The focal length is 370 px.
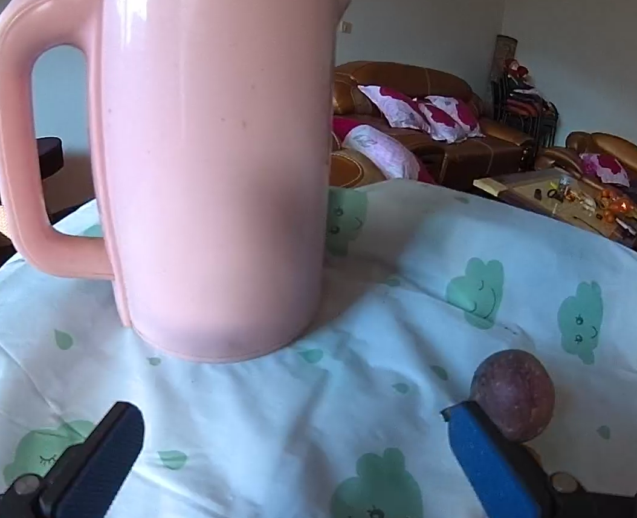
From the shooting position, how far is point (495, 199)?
4.881 ft

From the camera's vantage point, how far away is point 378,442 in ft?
0.530

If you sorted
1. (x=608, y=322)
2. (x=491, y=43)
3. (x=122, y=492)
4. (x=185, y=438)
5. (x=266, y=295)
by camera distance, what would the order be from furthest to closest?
(x=491, y=43)
(x=608, y=322)
(x=266, y=295)
(x=185, y=438)
(x=122, y=492)

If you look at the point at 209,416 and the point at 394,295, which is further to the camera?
the point at 394,295

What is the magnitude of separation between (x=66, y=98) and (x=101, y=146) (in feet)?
6.612

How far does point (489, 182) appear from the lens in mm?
1597

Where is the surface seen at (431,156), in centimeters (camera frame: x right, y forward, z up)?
(66.6, 206.2, 61.3)

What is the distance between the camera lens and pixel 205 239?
6.55 inches

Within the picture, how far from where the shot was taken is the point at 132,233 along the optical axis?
167 mm

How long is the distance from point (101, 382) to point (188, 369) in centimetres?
5.2

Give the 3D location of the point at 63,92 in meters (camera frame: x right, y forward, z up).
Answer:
(-1.324, 1.484, 0.941)

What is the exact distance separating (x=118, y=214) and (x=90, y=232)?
0.144m

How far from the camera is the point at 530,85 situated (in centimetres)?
353.6

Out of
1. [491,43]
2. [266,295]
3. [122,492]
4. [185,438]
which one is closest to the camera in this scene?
[122,492]

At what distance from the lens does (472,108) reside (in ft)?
10.425

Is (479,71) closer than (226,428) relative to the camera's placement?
No

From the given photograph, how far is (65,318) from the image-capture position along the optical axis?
18.4cm

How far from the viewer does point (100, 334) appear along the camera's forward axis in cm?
19.7

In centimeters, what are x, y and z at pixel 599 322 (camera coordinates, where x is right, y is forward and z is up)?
(22.8, 23.2, -4.3)

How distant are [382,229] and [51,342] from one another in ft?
0.771

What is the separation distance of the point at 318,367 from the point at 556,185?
2085 millimetres
